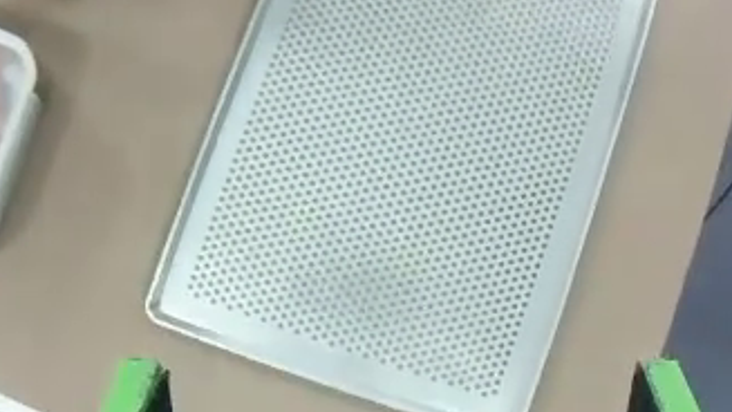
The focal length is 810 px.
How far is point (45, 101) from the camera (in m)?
0.627
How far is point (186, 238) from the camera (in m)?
0.619
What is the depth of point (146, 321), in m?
0.613
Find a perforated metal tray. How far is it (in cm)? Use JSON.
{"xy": [392, 189], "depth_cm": 63.4}
